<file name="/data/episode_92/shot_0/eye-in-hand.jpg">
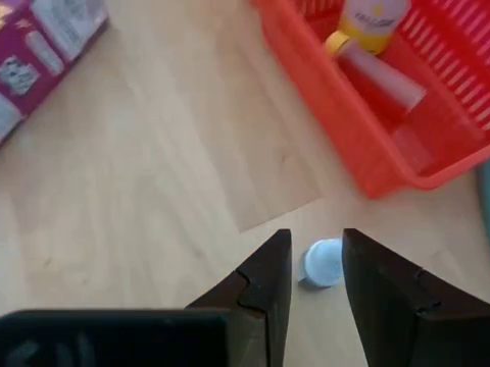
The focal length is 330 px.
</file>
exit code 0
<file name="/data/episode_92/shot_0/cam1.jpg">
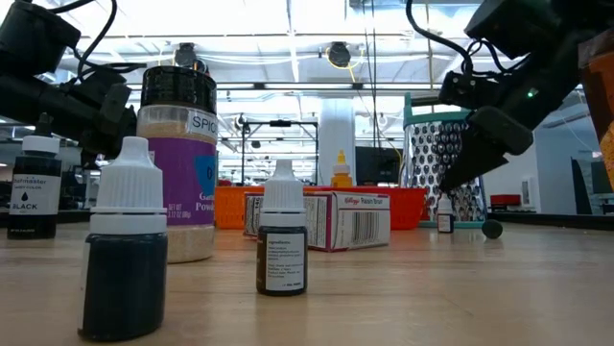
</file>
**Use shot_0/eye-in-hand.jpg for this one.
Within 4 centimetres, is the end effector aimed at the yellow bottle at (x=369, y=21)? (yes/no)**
No.

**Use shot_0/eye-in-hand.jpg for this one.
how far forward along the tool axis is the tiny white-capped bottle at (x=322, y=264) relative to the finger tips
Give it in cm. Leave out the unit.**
2.2

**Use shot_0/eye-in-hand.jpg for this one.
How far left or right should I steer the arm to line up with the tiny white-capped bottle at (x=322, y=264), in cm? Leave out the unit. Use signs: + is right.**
0.6

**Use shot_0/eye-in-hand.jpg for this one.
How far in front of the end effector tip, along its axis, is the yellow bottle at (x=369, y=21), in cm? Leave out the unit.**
10.8

